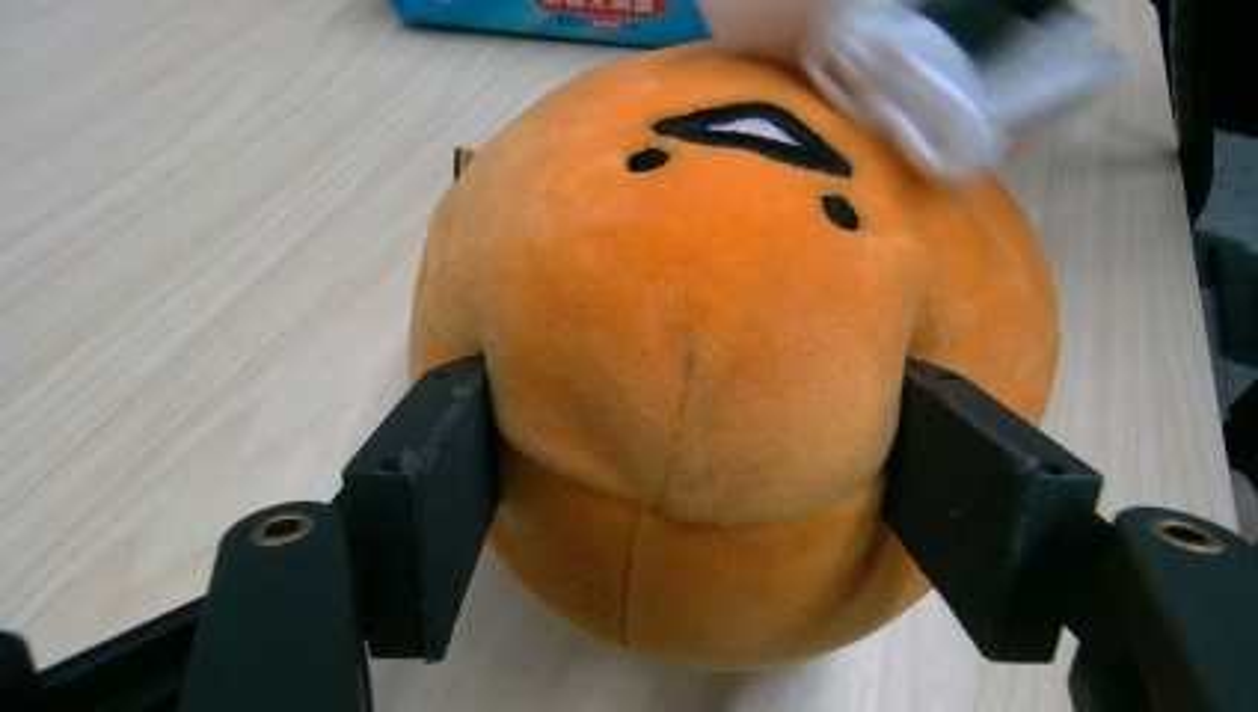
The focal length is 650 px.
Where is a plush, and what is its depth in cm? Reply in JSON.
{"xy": [695, 268], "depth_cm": 7.5}
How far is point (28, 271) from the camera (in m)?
0.201
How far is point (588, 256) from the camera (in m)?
0.077
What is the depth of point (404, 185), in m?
0.233
